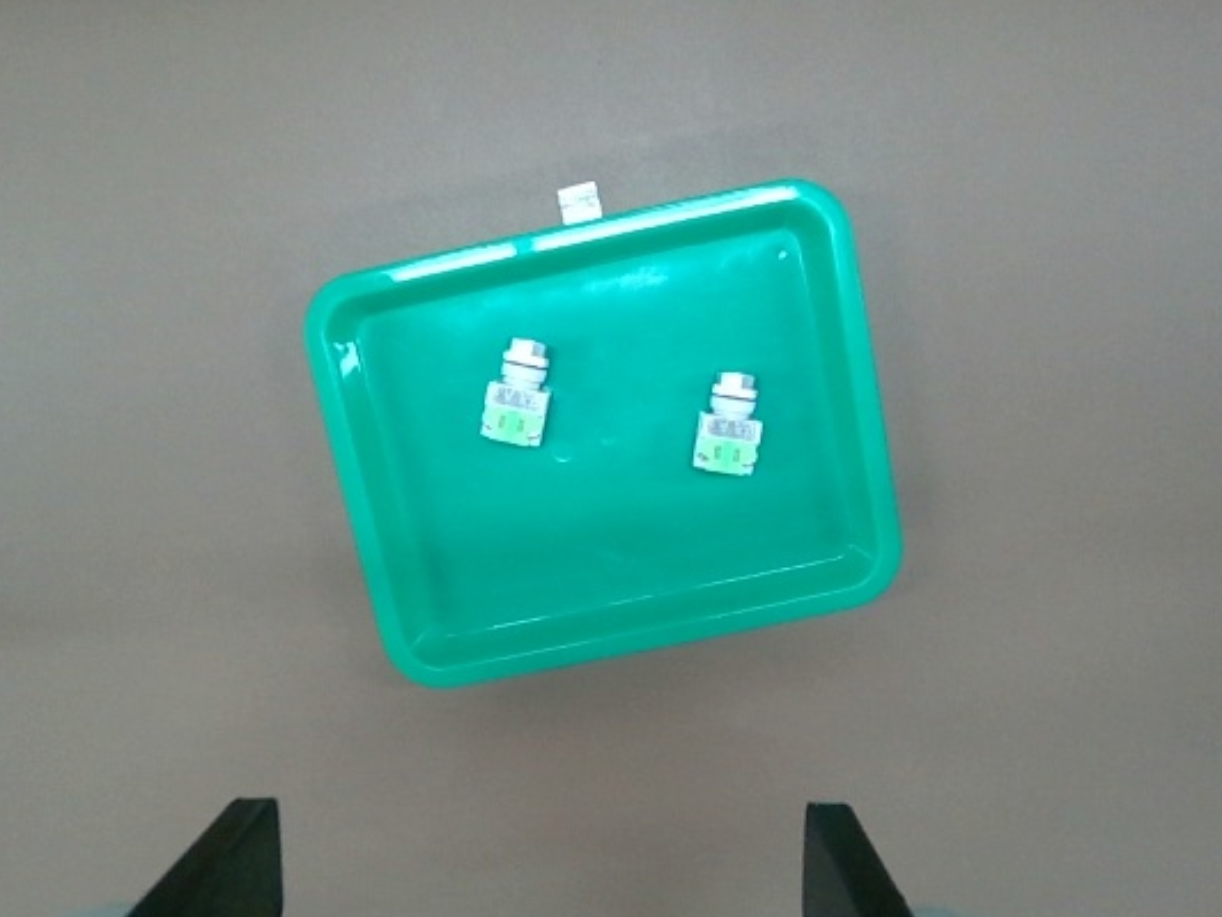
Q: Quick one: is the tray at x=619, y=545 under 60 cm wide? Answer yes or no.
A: Yes
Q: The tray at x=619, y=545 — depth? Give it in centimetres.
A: 58.2 cm
